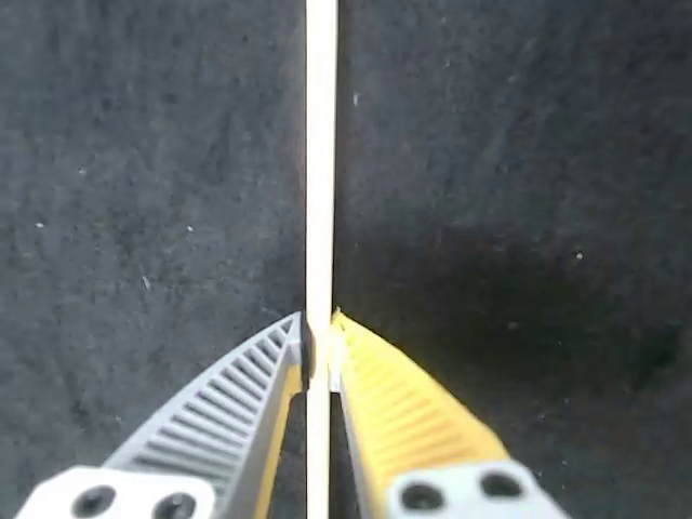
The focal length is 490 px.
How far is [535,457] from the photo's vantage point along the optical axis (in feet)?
0.434

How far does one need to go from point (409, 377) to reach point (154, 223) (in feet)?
0.224

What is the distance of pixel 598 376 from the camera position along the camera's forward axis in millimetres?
124

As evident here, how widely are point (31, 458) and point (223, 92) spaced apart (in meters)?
0.116

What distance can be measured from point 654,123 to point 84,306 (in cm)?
13.8

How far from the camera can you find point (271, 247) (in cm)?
11.7

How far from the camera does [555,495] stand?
136 mm

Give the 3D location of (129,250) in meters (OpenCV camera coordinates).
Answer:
(-0.049, -0.001, 0.118)

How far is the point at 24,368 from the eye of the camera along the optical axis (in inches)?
5.11

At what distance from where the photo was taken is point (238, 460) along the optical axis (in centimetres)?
8.1

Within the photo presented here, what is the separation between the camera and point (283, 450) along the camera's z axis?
0.132 m

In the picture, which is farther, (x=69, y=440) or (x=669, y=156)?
(x=69, y=440)

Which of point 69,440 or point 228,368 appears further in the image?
point 69,440

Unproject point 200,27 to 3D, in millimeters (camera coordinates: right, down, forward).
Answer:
(-28, -47, 103)

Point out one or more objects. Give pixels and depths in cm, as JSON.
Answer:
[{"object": "counter", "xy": [519, 162], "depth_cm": 10.9}]

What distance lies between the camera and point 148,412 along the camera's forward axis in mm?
133

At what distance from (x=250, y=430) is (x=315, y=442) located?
0.145 feet

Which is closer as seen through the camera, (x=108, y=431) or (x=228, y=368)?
(x=228, y=368)
